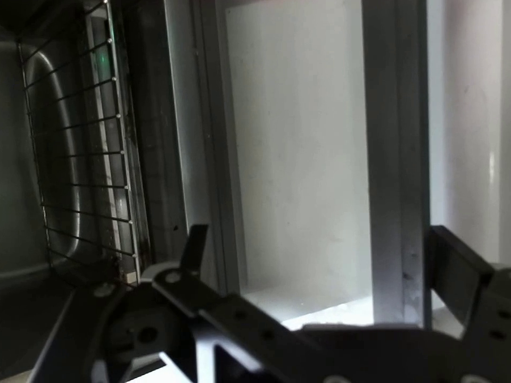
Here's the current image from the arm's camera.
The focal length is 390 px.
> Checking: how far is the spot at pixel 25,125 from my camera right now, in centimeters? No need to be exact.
~42 centimeters
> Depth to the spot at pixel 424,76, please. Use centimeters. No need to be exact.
~15 centimeters
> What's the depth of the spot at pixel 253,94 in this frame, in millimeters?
~291 millimeters
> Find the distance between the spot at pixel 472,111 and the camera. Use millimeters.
~165 millimeters
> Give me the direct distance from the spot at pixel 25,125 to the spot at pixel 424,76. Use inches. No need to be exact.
~17 inches
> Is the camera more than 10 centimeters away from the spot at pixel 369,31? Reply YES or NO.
YES
